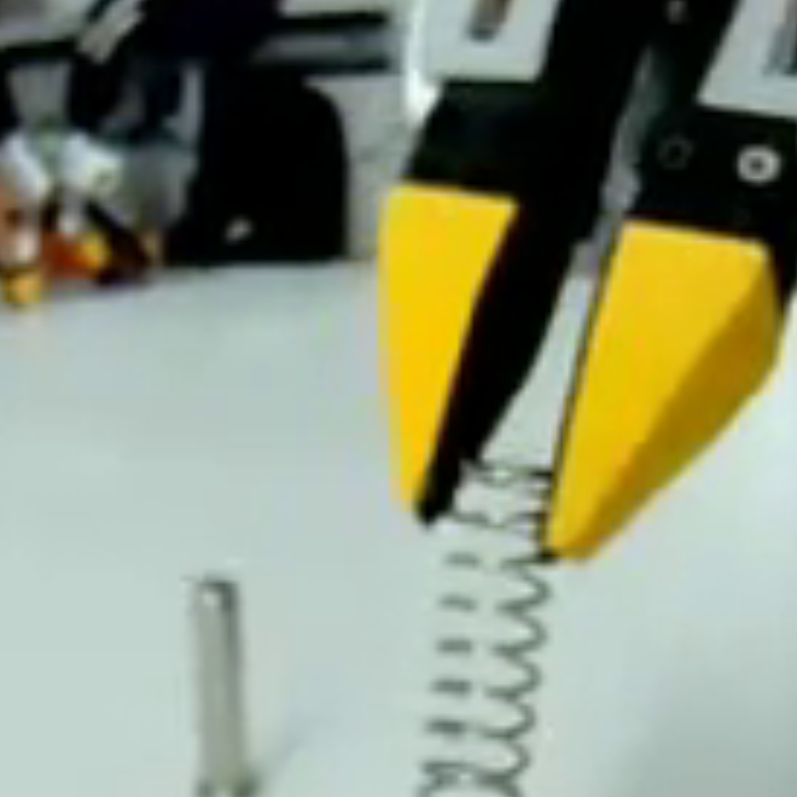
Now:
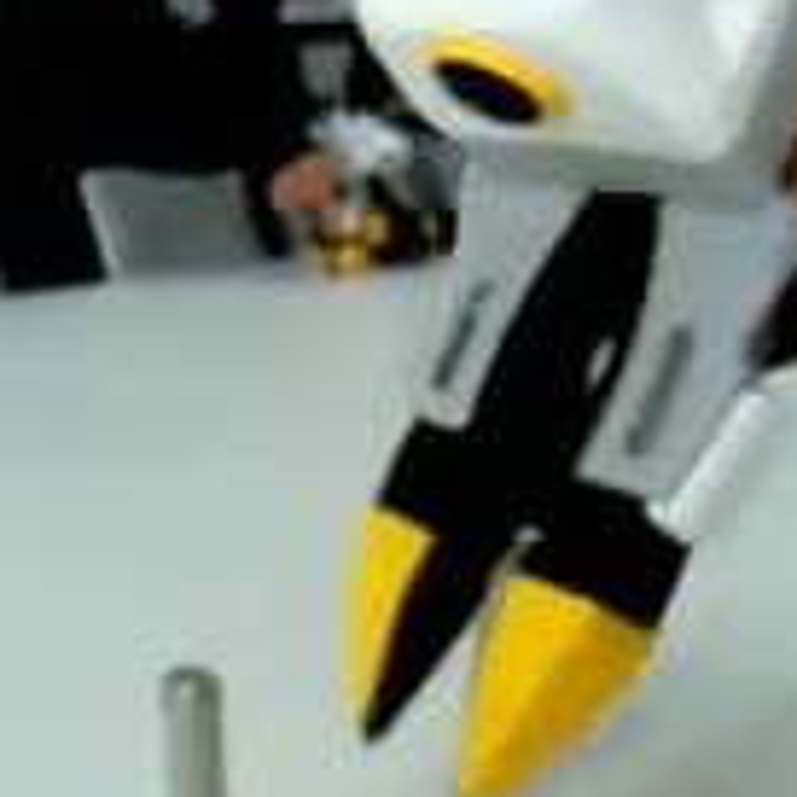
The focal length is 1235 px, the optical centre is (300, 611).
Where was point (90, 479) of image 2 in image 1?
out of view
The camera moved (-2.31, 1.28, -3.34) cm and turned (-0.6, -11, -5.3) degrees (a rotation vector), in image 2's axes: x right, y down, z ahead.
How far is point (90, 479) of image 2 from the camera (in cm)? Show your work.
In image 1: out of view, so can't triangulate
Estimated depth: about 59.7 cm
